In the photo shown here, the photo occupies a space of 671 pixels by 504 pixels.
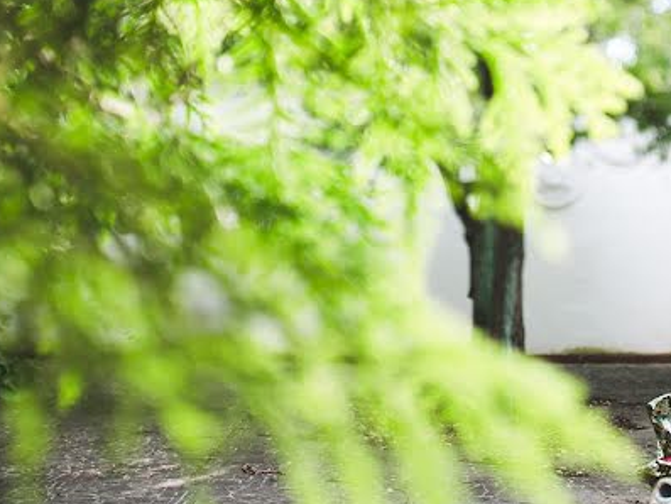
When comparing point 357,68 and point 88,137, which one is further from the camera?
point 357,68

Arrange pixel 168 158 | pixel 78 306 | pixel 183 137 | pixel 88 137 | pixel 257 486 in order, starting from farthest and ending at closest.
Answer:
1. pixel 257 486
2. pixel 183 137
3. pixel 168 158
4. pixel 88 137
5. pixel 78 306

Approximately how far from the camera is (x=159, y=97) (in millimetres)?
1891

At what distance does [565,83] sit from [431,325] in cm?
134

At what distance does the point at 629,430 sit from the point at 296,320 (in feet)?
24.0

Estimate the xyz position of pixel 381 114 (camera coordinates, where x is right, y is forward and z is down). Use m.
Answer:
(0.13, 2.29, -0.38)

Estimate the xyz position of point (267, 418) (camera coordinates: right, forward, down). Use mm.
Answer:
(-90, 1206, 233)

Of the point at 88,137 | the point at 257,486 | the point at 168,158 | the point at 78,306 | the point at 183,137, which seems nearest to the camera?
the point at 78,306

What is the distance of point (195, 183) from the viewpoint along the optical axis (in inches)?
59.0

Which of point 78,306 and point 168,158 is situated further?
point 168,158

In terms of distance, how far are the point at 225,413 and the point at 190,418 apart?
0.08m

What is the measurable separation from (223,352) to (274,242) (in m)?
0.32

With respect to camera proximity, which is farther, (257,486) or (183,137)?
(257,486)

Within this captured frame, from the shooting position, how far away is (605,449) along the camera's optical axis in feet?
3.82

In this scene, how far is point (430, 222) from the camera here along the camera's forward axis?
6.80 feet

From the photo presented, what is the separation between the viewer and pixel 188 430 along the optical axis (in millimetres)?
1171

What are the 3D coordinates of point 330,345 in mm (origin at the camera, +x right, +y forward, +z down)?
(-4, 1315, 145)

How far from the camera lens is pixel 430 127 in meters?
2.18

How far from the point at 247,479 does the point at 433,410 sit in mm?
5607

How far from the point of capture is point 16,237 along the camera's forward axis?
1219 mm

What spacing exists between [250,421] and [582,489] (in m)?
5.20

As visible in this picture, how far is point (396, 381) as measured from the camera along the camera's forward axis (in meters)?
1.28

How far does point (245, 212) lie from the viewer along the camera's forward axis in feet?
5.12
